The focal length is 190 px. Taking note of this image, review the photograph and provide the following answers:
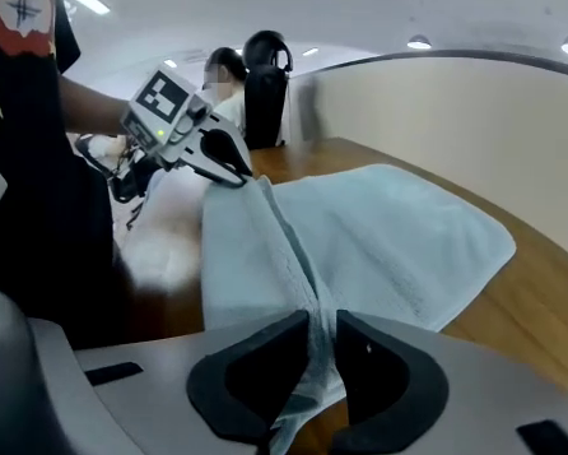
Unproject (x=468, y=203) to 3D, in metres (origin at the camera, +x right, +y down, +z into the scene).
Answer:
(0.288, -0.036, 0.219)

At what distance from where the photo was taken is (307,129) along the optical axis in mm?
907

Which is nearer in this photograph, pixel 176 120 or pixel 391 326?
pixel 391 326

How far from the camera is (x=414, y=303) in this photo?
0.128 meters

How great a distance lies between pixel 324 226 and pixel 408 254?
0.312 feet

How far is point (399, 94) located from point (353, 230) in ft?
1.354

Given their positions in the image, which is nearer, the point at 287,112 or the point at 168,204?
the point at 168,204

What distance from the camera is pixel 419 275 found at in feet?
0.463

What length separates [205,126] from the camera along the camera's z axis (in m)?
0.257

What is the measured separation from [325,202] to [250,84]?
0.525 meters

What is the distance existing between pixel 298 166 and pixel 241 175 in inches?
7.15

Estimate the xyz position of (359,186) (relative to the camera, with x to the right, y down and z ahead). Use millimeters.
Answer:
(120, -65, 286)

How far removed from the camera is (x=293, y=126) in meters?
1.074

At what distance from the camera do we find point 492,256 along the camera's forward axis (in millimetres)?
141

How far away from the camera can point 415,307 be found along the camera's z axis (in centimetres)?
12.6

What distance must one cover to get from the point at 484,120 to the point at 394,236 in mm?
298

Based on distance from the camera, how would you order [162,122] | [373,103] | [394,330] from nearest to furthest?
[394,330], [162,122], [373,103]

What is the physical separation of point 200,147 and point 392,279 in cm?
28.8

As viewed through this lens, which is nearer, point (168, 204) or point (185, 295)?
point (185, 295)

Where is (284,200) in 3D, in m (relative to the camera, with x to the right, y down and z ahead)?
(0.000, -0.038, 0.274)

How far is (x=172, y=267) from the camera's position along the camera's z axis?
0.706 ft

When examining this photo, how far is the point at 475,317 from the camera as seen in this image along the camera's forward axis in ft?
0.354

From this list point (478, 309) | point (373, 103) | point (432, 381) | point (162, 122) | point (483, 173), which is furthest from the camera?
point (373, 103)
